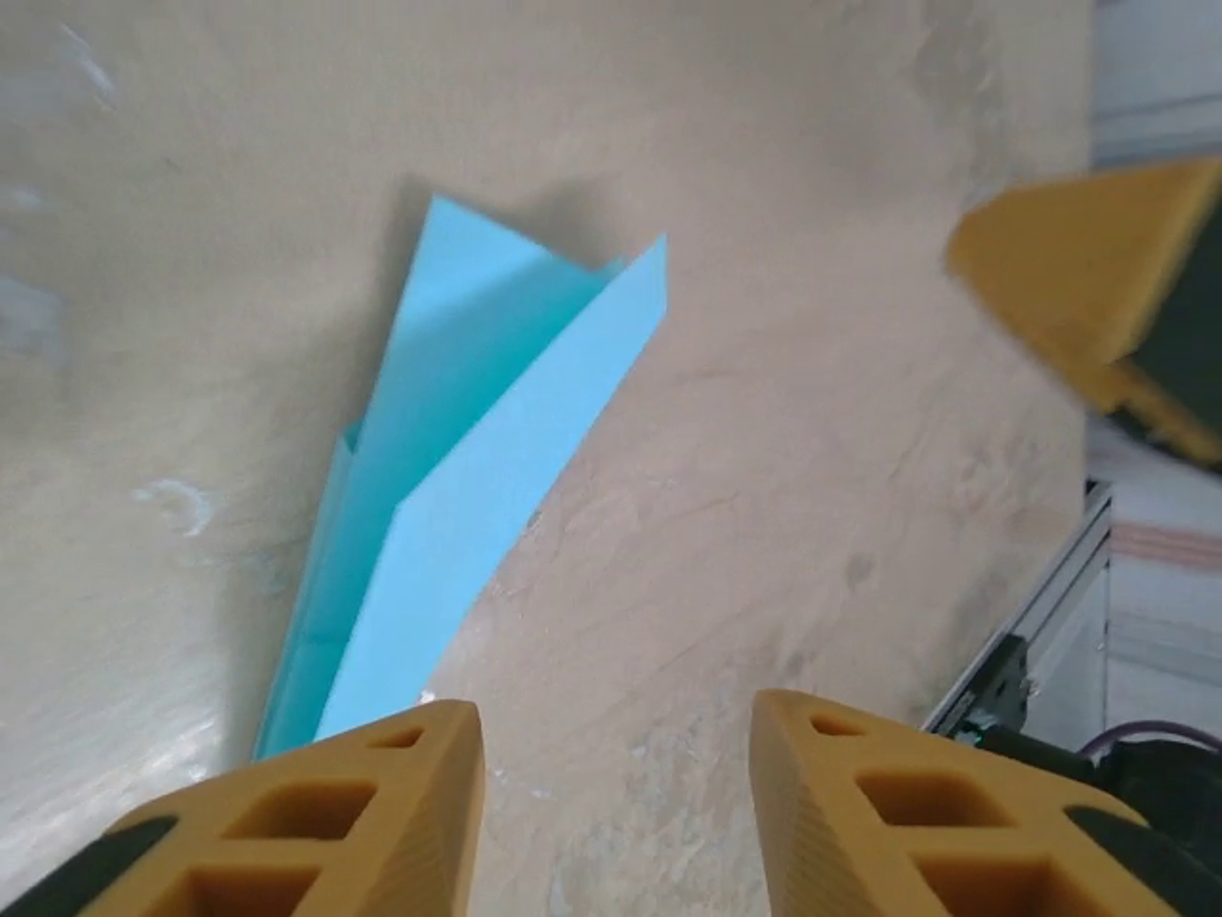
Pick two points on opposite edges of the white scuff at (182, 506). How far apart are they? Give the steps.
Actual size ≈ 1.3 cm
Edge pixels: (152, 482), (206, 524)
Apparent size = √((206 - 152)² + (524 - 482)²) = 68 px
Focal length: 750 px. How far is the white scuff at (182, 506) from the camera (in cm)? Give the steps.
Depth = focal length × actual size / apparent size = 750 × 1.3 / 68 = 14.3 cm
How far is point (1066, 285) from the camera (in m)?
0.137
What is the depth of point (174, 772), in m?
0.149
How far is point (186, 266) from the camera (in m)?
0.139
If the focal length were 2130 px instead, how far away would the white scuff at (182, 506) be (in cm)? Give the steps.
Depth = focal length × actual size / apparent size = 2130 × 1.3 / 68 = 40.7 cm
